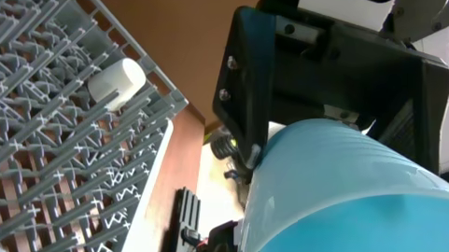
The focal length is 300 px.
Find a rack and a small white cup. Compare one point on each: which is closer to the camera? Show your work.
Rack: pixel (33, 124), depth ≈ 41.0 cm
Small white cup: pixel (117, 82), depth ≈ 53.5 cm
Comparison: 41.0 < 53.5
Closer: rack
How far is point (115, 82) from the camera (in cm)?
53.5
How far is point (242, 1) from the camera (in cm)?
78.7
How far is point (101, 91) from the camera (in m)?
0.546
